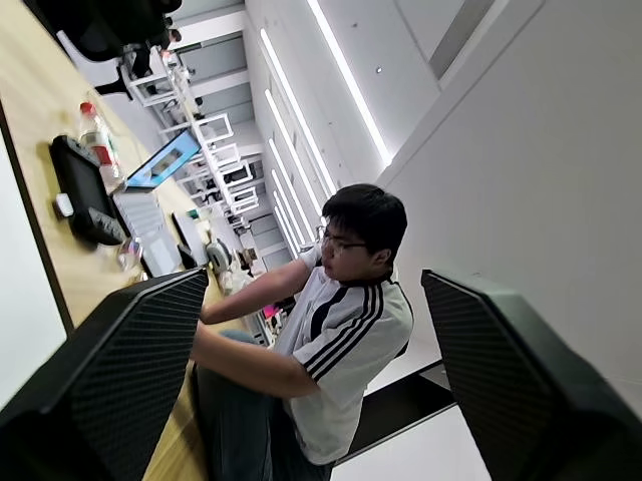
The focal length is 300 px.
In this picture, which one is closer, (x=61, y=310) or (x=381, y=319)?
(x=61, y=310)

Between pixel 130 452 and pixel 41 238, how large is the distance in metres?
0.482

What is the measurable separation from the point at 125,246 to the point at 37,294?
287 millimetres

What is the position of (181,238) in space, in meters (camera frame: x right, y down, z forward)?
(-0.525, -0.078, 1.168)

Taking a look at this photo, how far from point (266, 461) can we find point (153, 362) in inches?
28.61

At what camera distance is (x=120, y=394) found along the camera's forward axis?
6.4cm

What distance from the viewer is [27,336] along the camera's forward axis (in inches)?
12.73

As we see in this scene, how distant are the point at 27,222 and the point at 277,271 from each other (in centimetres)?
64.4

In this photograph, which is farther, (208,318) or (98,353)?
(208,318)

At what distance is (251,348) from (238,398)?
0.114 metres

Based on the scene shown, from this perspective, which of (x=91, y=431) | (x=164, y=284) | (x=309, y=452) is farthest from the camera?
(x=309, y=452)

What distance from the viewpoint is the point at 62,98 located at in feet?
2.056

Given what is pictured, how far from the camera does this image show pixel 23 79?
0.504 metres

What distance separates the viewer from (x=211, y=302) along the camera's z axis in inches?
48.76

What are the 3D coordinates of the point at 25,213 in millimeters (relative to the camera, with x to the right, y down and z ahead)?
(-384, -60, 396)

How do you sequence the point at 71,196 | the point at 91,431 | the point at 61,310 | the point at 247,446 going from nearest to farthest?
the point at 91,431 < the point at 61,310 < the point at 71,196 < the point at 247,446

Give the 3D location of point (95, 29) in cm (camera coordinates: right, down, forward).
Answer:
(-103.6, -107.2, 139.8)

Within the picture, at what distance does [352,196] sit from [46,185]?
1.890 ft

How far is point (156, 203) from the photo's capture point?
101.3 cm

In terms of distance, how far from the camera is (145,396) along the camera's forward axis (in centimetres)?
7.2

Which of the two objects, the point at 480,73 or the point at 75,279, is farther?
the point at 480,73

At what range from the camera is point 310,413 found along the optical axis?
818 mm

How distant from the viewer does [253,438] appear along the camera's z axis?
65.8 cm
